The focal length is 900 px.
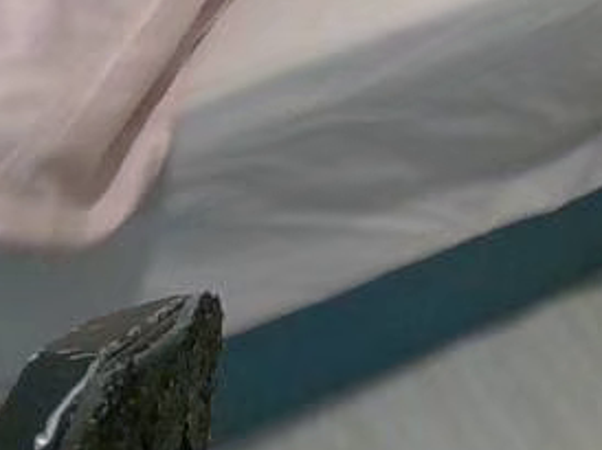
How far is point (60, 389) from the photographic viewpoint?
0.077 m

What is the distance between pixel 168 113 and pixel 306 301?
21.2cm

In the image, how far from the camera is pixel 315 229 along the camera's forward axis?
70.7 centimetres

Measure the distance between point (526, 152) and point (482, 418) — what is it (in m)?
0.280

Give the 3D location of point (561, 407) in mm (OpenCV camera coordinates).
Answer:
(254, 178, 855)

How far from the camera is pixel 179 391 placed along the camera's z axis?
3.73 inches

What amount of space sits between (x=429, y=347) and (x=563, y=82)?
0.333 meters

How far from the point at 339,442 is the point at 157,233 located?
339 millimetres

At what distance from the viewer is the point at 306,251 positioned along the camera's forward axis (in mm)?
715

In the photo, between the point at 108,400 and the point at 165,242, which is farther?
the point at 165,242

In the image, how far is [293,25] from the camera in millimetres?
648

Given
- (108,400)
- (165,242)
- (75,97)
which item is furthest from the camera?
(165,242)

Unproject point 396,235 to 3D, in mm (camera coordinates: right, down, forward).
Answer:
(79, 9, 741)

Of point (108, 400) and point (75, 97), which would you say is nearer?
point (108, 400)

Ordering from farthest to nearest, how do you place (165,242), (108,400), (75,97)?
1. (165,242)
2. (75,97)
3. (108,400)

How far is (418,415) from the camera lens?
88.3 cm

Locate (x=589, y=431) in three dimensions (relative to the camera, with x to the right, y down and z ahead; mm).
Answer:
(275, 198, 834)

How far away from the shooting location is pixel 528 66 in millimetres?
680

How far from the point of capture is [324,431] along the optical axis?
0.894 m

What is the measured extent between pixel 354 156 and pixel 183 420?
58.7 cm

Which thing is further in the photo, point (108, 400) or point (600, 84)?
point (600, 84)

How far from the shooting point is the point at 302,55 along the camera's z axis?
0.630 meters

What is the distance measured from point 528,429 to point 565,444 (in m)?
0.038
